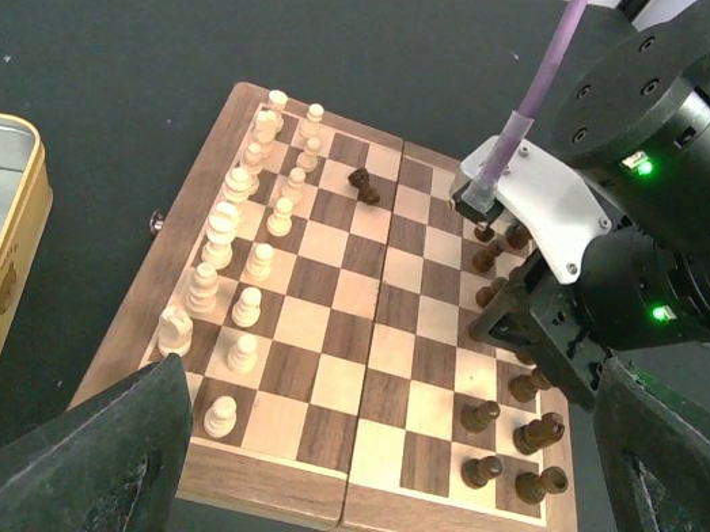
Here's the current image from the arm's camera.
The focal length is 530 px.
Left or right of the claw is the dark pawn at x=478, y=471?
right

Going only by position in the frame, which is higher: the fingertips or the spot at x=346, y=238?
In the frame, the spot at x=346, y=238 appears higher than the fingertips.

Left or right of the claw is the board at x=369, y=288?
left

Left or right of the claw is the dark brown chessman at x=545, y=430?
right

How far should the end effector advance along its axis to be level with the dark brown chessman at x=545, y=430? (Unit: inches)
5.9 in or so.

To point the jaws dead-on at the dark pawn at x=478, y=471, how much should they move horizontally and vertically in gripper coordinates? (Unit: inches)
The sideways and vertical offset from the gripper's axis to the dark pawn at x=478, y=471 is 1.8 in to the right and 7.2 in down.

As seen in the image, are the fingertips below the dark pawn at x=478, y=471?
No.

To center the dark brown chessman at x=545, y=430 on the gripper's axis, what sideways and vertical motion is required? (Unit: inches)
The gripper should go 3.4 in to the right and 6.9 in down.

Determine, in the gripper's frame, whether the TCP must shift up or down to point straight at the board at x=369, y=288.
For pointing at the board at x=369, y=288, the required vertical shift in gripper coordinates is down.

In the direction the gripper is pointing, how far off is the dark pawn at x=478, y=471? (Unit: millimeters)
Something like 128 mm.

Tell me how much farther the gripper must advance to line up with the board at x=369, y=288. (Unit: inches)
Close to 8.8 in.

